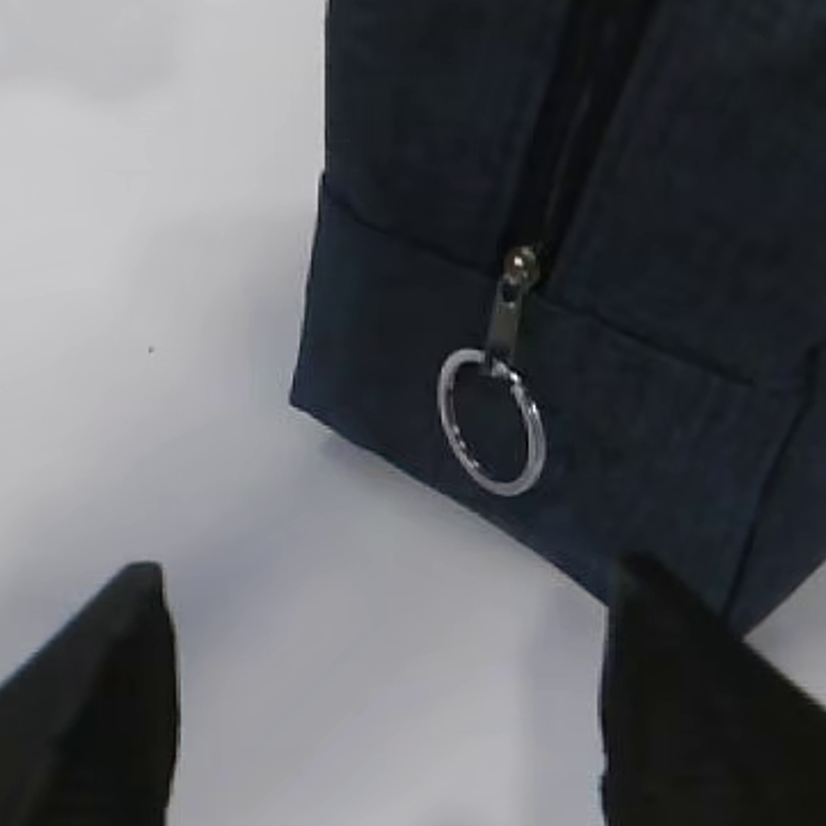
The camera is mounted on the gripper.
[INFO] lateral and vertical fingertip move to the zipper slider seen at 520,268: Right: 3 cm / up: 1 cm.
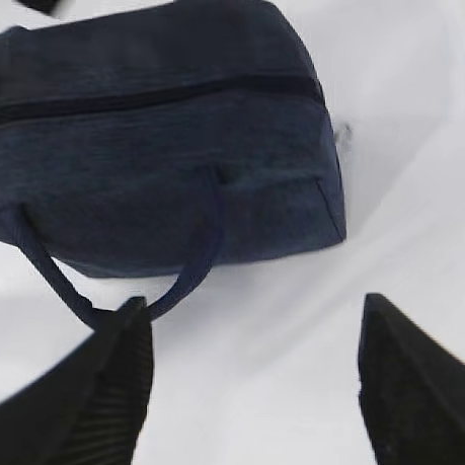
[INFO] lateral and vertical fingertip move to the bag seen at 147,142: Left: 5 cm / up: 1 cm.
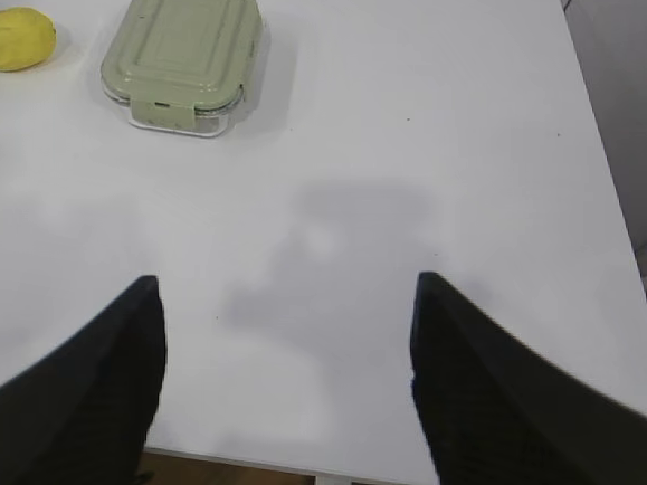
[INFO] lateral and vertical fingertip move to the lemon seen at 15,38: Left: 21 cm / up: 1 cm.
